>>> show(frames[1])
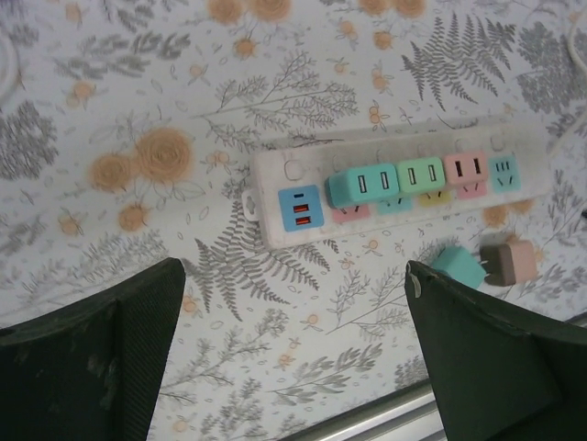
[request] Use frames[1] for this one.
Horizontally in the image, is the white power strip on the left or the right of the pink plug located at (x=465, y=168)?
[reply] left
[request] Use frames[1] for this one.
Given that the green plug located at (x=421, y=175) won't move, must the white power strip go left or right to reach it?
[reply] right
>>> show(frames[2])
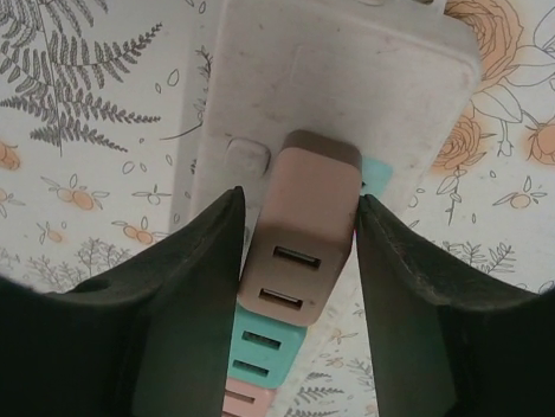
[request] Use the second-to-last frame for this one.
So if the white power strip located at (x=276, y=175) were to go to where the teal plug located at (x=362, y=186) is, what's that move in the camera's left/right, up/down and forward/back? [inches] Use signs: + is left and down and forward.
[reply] [-2.4, 0.5, -1.2]
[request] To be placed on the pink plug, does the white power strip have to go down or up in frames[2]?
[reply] down
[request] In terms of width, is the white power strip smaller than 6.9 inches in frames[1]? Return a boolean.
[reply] true
